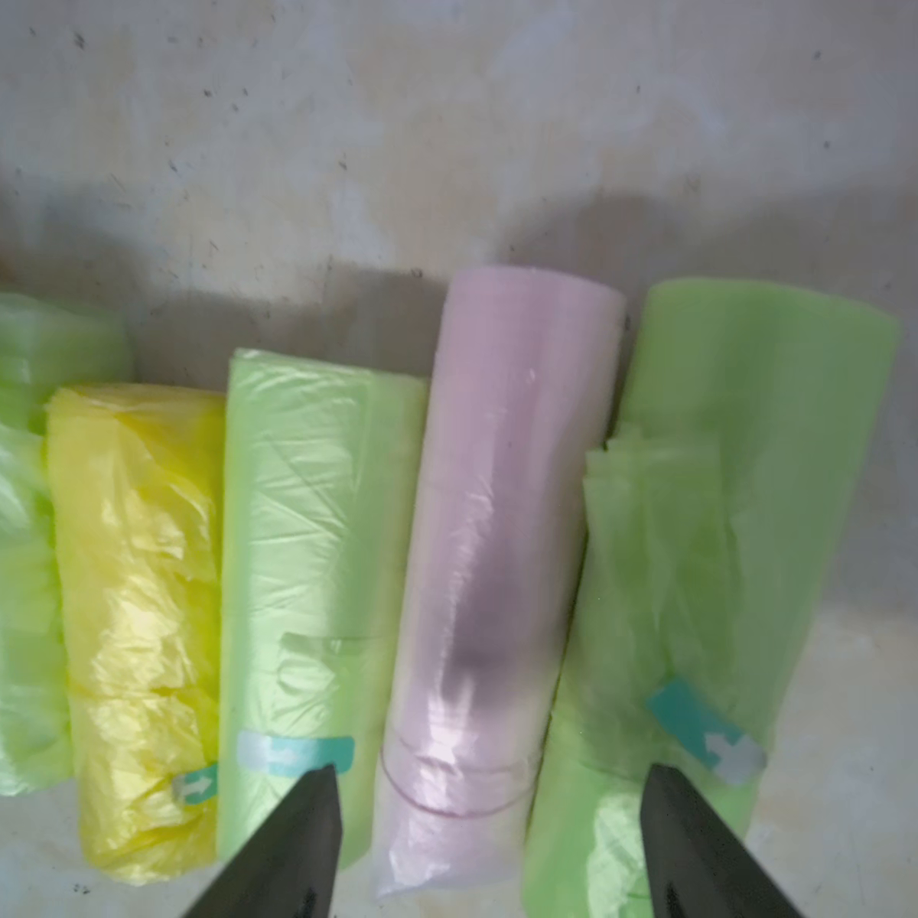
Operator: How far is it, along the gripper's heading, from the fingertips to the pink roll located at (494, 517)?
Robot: 1.4 inches
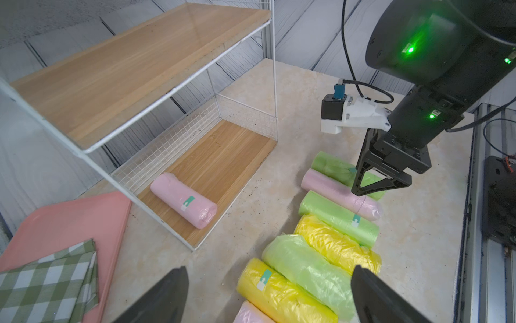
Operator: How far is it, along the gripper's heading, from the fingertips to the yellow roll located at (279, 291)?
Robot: 3.5 inches
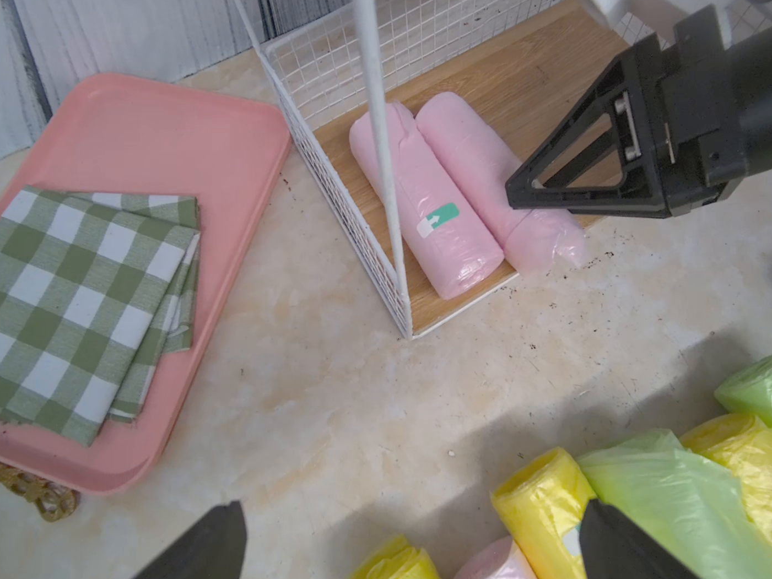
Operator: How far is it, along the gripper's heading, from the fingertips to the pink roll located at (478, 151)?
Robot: 8.0 inches
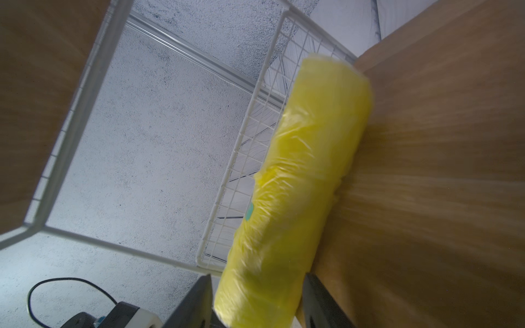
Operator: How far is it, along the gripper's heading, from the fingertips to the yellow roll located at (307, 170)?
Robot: 1.1 inches
